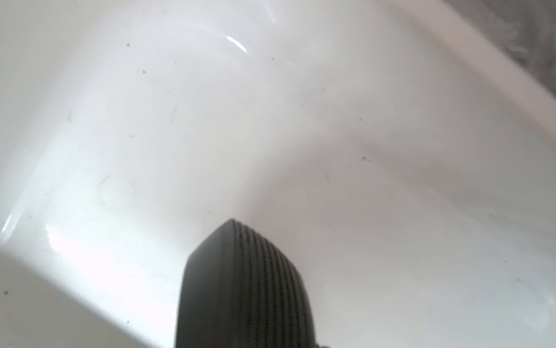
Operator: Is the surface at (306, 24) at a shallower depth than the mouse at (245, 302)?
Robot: no
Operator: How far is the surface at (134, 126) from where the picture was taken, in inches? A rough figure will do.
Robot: 5 inches
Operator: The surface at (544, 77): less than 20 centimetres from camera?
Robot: yes
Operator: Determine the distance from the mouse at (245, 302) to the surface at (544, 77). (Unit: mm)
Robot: 140 millimetres
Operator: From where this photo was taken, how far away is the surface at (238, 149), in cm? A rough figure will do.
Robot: 13 centimetres
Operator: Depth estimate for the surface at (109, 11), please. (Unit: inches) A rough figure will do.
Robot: 5 inches
